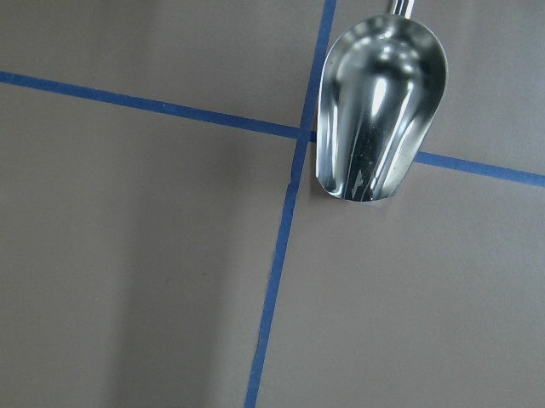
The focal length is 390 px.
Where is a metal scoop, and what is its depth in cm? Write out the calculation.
Location: (385, 68)
Endpoints: (320, 94), (437, 106)
Size in pixels = sqrt((437 - 320)**2 + (106 - 94)**2) = 118 px
Actual size ~ 9.3 cm
Distance from the camera = focal length * actual size / size in pixels = 390 * 9.3 / 118 = 30.7 cm
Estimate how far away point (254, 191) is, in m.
0.349
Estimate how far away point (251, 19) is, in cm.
34.9
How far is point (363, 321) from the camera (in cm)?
34.9
